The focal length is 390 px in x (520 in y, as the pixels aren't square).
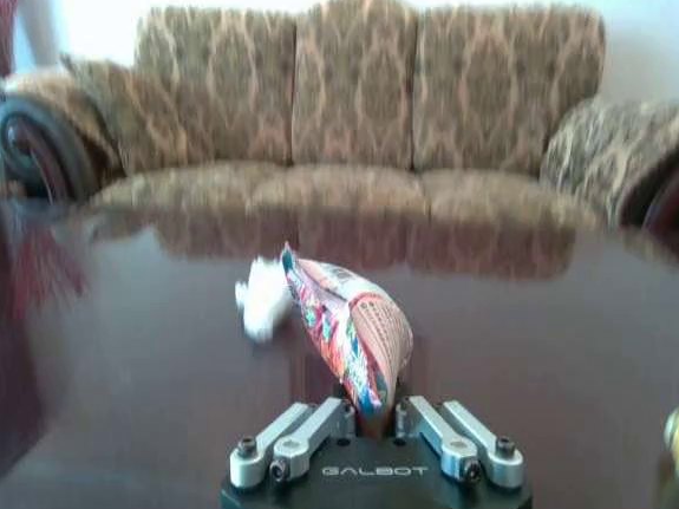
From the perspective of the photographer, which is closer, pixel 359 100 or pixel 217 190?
pixel 217 190

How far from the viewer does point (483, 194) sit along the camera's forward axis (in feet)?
3.955

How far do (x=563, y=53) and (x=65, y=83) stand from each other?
1.901 meters

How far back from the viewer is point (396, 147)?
1.686 meters

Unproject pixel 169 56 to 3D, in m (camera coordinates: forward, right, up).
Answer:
(1.752, -0.770, 0.672)

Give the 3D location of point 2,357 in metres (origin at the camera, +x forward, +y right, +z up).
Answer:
(0.368, -0.325, -0.075)

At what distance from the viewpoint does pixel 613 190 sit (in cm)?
111.0

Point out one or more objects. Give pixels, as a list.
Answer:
- wrapper [348,324]

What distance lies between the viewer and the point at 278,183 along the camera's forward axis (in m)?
1.295

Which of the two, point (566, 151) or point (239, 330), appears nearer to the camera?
point (239, 330)

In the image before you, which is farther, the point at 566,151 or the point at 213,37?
the point at 213,37

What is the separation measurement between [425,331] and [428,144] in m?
1.333

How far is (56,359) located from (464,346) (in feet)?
1.323

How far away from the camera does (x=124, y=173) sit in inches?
53.84

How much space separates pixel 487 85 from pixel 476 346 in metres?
1.427

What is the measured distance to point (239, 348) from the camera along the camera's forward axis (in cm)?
38.9

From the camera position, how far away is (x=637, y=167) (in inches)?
41.93

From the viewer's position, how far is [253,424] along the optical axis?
29.4 cm
